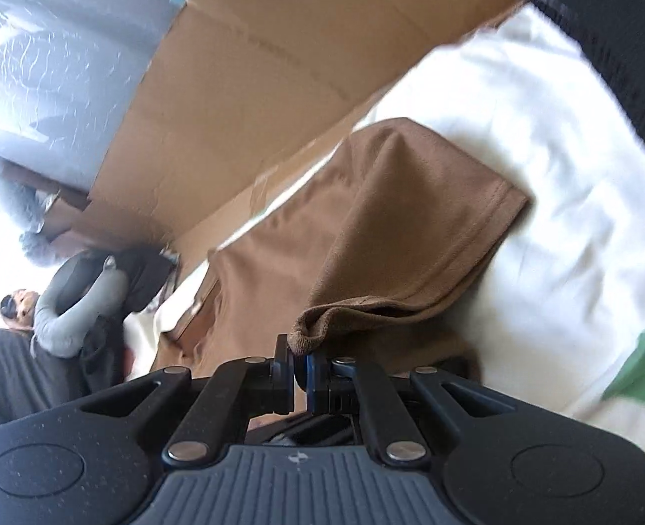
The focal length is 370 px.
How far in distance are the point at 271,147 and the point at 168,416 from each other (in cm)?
42.9

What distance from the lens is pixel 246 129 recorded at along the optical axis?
1.412ft

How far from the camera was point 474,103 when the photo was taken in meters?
0.221

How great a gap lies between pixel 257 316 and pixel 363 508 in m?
0.316

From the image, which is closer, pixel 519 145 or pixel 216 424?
pixel 216 424

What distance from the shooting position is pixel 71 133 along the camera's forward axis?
47.8cm

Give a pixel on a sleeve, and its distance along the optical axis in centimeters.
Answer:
(429,227), 18.6 centimeters

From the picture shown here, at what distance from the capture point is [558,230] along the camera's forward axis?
0.165 m

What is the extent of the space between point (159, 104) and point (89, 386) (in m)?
0.589

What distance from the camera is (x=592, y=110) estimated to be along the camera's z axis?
157mm

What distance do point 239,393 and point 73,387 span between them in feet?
2.647

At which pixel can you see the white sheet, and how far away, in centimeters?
[554, 167], 17.3 centimeters

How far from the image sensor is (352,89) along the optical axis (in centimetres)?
35.5

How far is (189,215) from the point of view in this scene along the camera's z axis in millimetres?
660

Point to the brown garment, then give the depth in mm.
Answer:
(265,286), 358 mm

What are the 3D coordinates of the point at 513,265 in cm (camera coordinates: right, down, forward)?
(10.3, 0.2, 18.1)

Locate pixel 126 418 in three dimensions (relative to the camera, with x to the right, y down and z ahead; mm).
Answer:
(-38, 31, 61)

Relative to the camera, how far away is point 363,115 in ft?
1.164

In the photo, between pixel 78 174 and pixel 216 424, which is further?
pixel 78 174

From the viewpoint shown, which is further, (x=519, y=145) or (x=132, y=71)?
(x=132, y=71)
